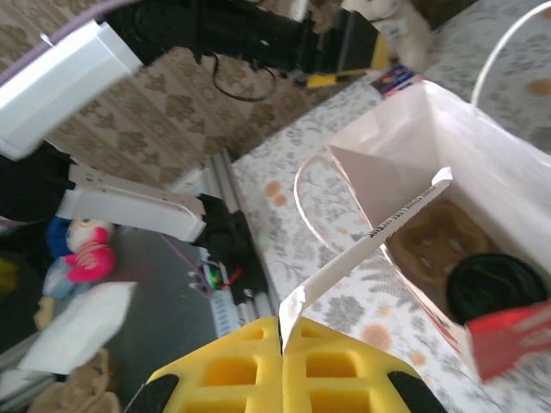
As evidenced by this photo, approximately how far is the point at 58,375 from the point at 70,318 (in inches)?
4.90

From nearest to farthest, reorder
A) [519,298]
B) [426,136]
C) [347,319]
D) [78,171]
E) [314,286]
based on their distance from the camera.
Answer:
[314,286]
[519,298]
[426,136]
[78,171]
[347,319]

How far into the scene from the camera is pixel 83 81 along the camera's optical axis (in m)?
0.33

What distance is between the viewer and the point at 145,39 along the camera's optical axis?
1.050 ft

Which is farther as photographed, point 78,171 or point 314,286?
point 78,171

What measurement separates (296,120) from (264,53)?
1.414 feet

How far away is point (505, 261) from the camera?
32.8 centimetres

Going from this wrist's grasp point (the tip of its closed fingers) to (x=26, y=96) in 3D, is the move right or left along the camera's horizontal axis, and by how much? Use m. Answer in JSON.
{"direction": "left", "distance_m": 0.248}

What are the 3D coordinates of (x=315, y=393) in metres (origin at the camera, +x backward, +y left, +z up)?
(-0.057, -0.006, -0.032)

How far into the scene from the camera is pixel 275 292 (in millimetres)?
583

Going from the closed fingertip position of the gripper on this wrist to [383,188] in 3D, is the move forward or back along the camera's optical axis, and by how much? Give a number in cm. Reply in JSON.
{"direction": "forward", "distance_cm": 29.0}

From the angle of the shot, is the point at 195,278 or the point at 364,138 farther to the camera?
the point at 195,278

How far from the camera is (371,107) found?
2.287 ft

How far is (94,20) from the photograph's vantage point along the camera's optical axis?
306mm

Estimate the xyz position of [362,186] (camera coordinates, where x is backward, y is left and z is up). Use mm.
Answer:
(-350, -88, 21)

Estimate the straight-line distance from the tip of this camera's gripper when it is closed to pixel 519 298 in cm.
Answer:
31.4

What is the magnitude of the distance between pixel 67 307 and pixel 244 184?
0.53m

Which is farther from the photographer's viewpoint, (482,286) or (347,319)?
(347,319)

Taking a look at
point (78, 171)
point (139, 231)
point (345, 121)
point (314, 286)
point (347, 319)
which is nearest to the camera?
point (314, 286)

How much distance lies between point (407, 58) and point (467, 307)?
52.7cm

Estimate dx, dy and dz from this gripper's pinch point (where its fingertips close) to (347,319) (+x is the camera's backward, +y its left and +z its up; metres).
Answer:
(-0.409, -0.103, -0.134)

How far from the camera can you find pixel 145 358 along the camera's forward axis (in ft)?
2.09

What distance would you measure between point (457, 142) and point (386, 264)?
0.24 meters

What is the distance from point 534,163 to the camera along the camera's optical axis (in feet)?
0.81

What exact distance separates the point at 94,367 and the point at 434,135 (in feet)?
2.32

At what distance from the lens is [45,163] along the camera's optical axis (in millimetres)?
398

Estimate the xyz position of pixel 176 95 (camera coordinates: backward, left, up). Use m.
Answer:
(-0.725, 0.221, 0.241)
